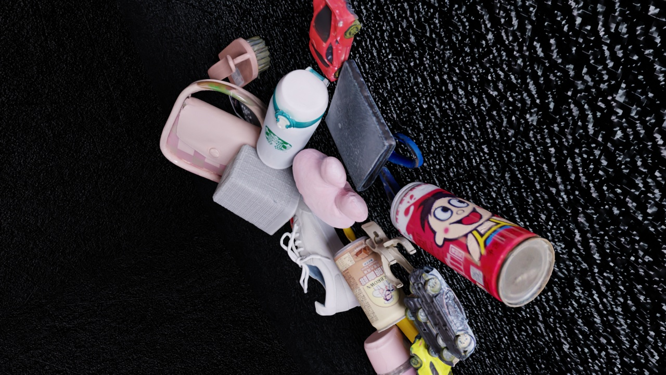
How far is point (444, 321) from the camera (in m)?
0.490
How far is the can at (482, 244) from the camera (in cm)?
38.1
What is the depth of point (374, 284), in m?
0.604
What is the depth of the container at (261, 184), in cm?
76.3
